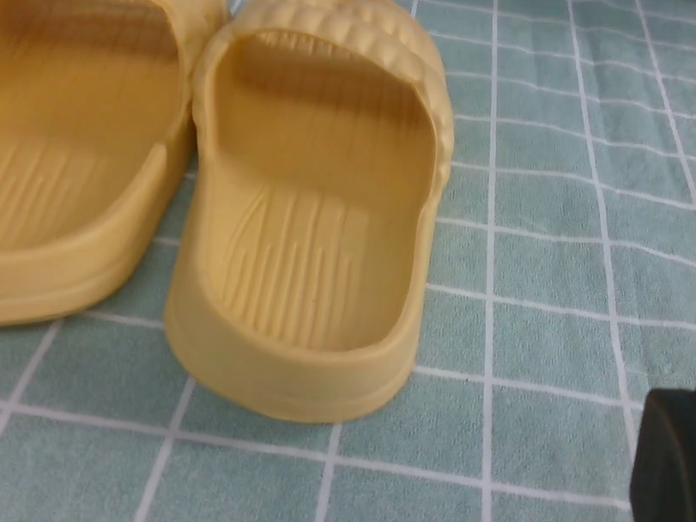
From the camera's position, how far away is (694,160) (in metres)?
0.369

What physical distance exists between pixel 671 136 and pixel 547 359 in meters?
0.176

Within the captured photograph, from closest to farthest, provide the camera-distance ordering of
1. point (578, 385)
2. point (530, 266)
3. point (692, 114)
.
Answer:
point (578, 385) → point (530, 266) → point (692, 114)

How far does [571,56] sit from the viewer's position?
16.87 inches

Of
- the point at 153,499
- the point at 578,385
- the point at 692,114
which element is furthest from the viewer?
the point at 692,114

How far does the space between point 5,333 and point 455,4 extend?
0.319 meters

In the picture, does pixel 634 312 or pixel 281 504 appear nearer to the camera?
pixel 281 504

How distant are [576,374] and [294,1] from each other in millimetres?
181

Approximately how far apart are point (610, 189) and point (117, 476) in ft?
0.775

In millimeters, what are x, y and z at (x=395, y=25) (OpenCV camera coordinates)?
(20, -98, 323)

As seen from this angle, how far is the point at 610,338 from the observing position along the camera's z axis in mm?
279

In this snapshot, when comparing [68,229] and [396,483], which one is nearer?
[396,483]

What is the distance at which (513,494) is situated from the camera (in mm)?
229

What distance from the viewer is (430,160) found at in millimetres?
290

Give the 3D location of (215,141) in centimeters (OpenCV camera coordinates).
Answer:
(-4.9, -4.4, 28.9)

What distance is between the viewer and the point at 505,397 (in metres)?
0.255

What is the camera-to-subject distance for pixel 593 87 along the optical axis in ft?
1.339

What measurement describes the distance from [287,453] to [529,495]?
2.88 inches

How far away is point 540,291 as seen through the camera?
0.957 ft

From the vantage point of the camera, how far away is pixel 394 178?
30.5 centimetres

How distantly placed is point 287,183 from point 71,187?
0.077m

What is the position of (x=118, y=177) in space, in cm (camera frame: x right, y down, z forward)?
(-8.3, -3.0, 28.6)

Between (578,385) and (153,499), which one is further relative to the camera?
(578,385)
